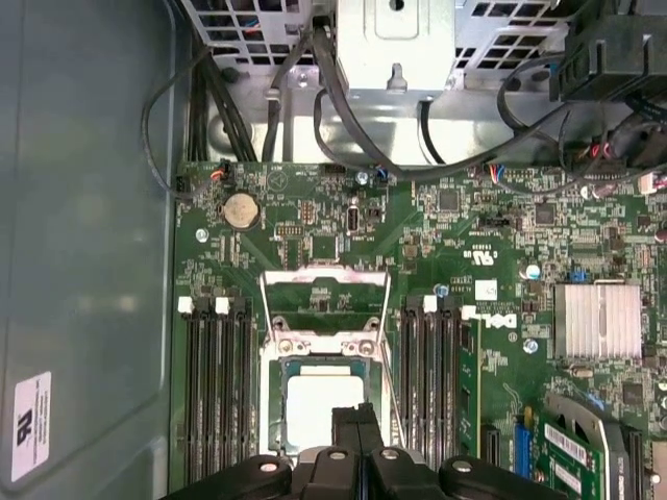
what depth is the surface at (x=288, y=56) at
[centimetres] Number only.
Answer:
24.1
what depth is the cpu cover near (x=323, y=278) at
[centimetres] Number only.
Answer:
24.3
what depth is the surface at (x=456, y=78) at
[centimetres] Number only.
Answer:
26.3
what depth is the surface at (x=592, y=416) at
[centimetres] Number only.
Answer:
18.2
what depth is the surface at (x=456, y=106) at
[centimetres] Number only.
Answer:
26.3
what depth is the surface at (x=73, y=147) at
[centimetres] Number only.
Answer:
15.0
Could you estimate how far the surface at (x=658, y=164) is from the camera in centimetres? Number only.
Answer:
24.5
